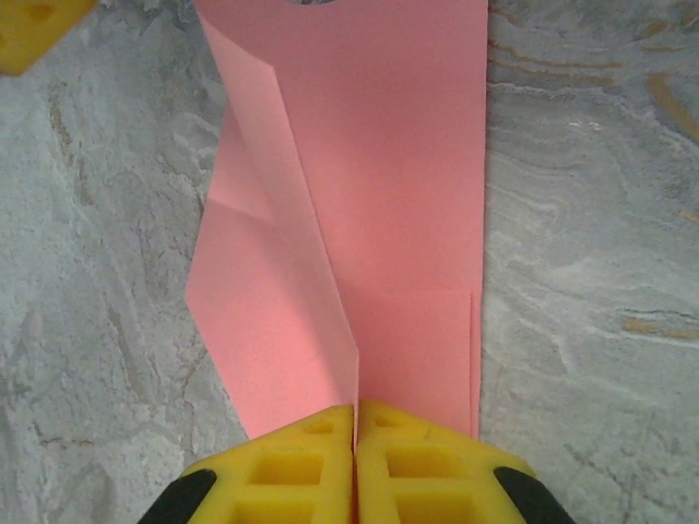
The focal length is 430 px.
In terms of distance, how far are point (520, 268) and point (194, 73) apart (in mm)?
154

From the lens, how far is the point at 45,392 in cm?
17.7

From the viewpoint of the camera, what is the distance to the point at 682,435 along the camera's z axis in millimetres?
70

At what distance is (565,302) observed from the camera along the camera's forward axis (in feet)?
0.27

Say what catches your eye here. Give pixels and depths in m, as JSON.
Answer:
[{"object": "paper", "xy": [383, 198], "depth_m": 0.109}]

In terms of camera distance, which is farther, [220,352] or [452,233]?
[220,352]

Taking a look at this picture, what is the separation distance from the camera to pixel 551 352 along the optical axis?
0.08 m

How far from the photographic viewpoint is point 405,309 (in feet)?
0.32

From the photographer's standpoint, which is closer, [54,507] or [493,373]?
[493,373]

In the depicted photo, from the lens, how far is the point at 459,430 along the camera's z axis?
8.7 centimetres

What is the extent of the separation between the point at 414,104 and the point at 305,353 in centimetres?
7.1

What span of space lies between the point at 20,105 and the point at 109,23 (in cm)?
10.1

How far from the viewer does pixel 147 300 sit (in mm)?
155

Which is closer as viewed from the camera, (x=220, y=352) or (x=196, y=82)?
(x=220, y=352)

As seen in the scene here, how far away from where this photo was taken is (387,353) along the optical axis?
9.8 centimetres

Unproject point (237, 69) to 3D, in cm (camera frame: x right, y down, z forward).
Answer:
(-4.3, -7.3, 15.9)

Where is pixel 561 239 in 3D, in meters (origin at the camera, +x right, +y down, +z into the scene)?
(0.043, -0.005, 0.086)
